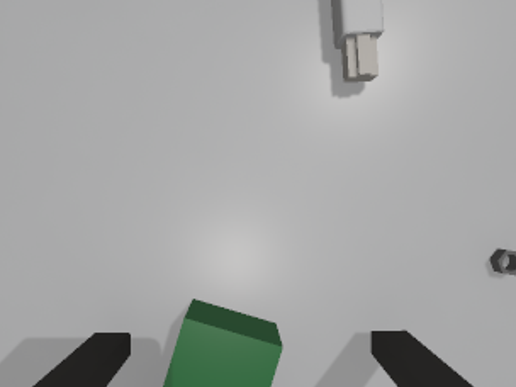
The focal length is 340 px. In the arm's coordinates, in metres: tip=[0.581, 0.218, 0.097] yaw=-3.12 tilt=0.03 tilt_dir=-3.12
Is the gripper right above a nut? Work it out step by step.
Nut: pixel (513, 262)
Going straight down, the gripper lands at: (250, 335)
Offset right in the picture ≈ 0.109 m
Offset up in the picture ≈ 0.029 m
Picture right, in the arm's axes = (cos(yaw), sin(yaw)) = (cos(-3.12), sin(-3.12)) = (-1.000, -0.022)
Picture up, in the arm's axes = (-sin(yaw), cos(yaw)) = (0.022, -1.000)
Move = offset right × picture right + offset up × picture up = 0.109 × (-1.000, -0.022) + 0.029 × (0.022, -1.000) = (-0.108, -0.031) m
Target = tip + move = (0.581, 0.218) + (-0.108, -0.031) = (0.473, 0.187) m
Length of the move = √((-0.108)² + (-0.031)²) = 0.112 m
Lined up (within 0.02 m)? 0.112 ≥ 0.02, so no
